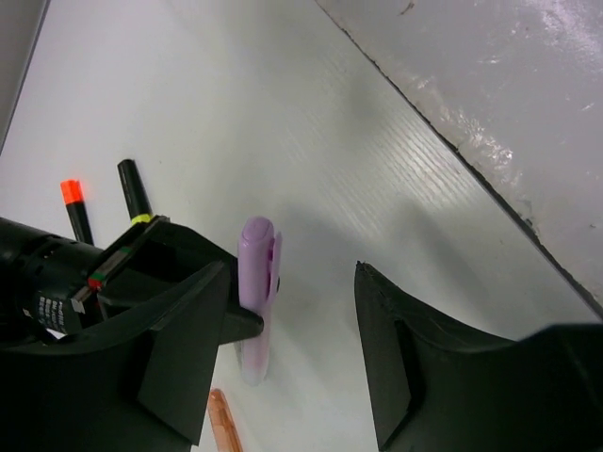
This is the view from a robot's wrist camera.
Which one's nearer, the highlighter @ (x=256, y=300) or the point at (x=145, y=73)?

Going with the highlighter @ (x=256, y=300).

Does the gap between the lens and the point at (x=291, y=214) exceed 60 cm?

no

